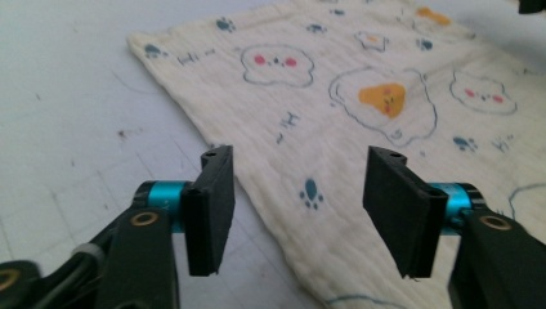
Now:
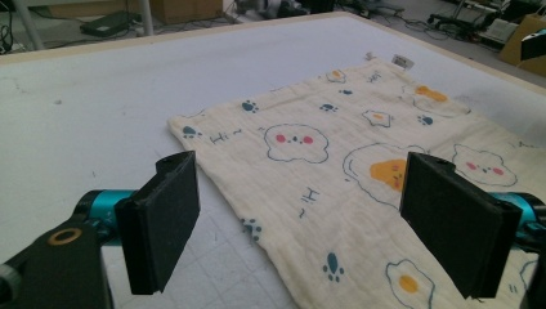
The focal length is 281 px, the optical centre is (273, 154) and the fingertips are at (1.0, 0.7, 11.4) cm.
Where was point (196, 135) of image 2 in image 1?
[160, 55]
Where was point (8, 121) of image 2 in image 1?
out of view
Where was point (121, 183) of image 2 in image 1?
[74, 108]
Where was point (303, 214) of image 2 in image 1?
[281, 139]
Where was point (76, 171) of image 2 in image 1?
[17, 94]
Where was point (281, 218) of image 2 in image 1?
[256, 143]
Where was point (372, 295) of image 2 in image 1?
[352, 222]
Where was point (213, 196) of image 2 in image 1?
[178, 120]
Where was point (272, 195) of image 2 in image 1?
[247, 119]
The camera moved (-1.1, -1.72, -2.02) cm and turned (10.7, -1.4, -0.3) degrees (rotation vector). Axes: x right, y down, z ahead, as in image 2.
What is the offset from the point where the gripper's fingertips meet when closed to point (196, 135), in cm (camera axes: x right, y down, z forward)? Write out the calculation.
Same point in image 1: (160, 55)
Lens distortion: small
Without the rotation = (160, 55) rotated by (-10.7, 1.4, 0.3) degrees = (173, 111)
Parallax in y = 111 − 135 = -24 px
Pixels from centre = 111 − 154 = -43 px
Depth = (focal length × move down − pixels from centre × move ahead) ÷ parallax = (281 × (-1.72) − (-43) × (-2.02)) ÷ (-24) = (-483.32 − 86.86) ÷ (-24) = -570.18 ÷ (-24) = 23.8 cm
Right of the camera = (x − centre x) × depth ÷ focal length = (196 − 273) × 23.8 ÷ 281 = -6.5 cm
Down from the camera = (y − centre y) × depth ÷ focal length = (135 − 154) × 23.8 ÷ 281 = -1.6 cm
Offset = (right, down, depth) − fingertips = (-6.5, -1.6, 23.8) − (1.0, 0.7, 11.4) = (-7.5, -2.3, 12.4) cm
Between the fingers? no
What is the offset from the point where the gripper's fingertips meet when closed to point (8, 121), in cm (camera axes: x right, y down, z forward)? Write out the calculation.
Same point in image 1: out of view, so can't triangulate
Depth ≈ 21.5 cm
Right of the camera ≈ -20.5 cm
Down from the camera ≈ -2.6 cm
Offset = (right, down, depth) − fingertips = (-20.5, -2.6, 21.5) − (1.0, 0.7, 11.4) = (-21.5, -3.3, 10.1) cm
Between the fingers? no
